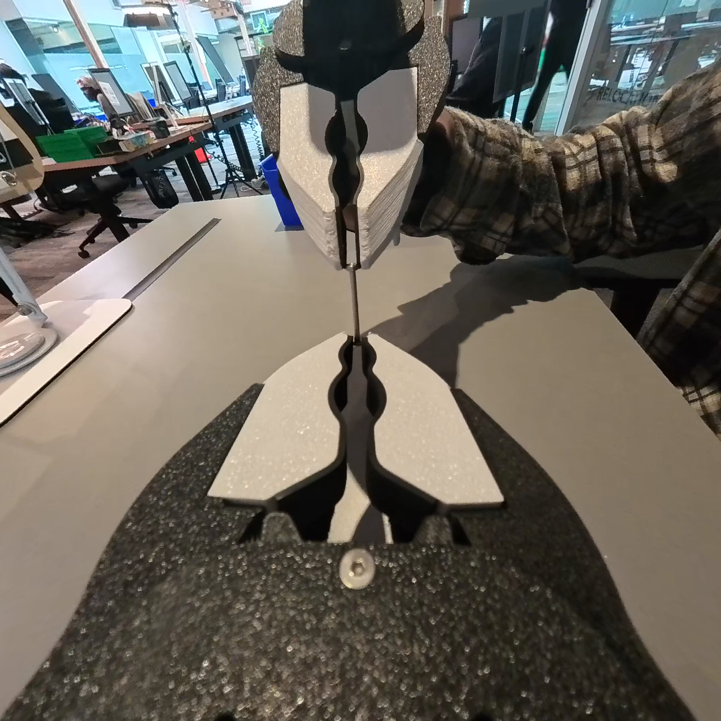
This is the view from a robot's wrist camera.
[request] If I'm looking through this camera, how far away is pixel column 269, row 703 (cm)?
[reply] Roughly 3.7 centimeters.
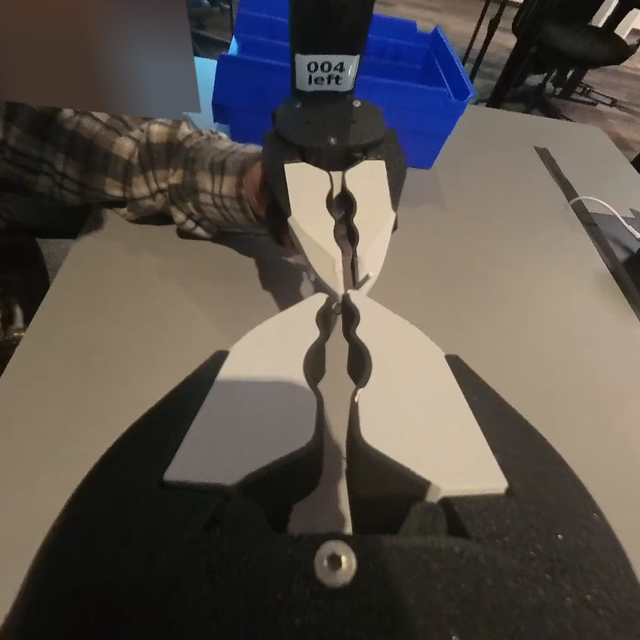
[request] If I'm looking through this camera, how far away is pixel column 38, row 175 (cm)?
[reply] Roughly 33.8 centimeters.
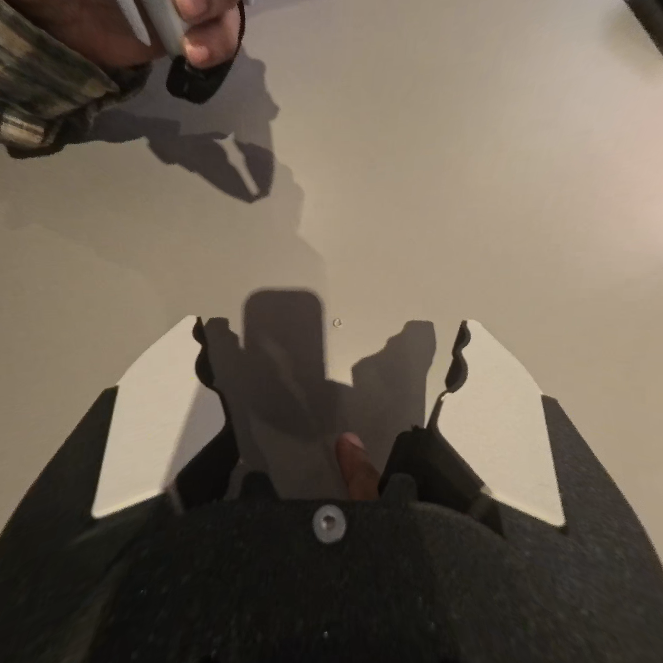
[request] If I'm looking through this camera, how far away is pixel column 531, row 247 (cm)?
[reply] Roughly 18.5 centimeters.
